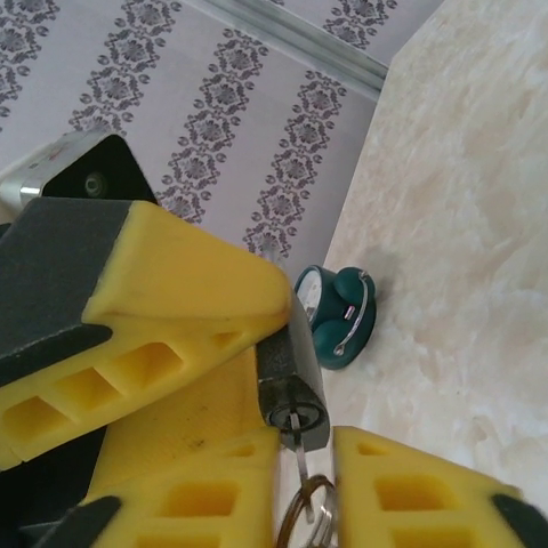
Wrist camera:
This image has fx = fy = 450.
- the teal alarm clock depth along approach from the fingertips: 10.1 inches
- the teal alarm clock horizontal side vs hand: Right
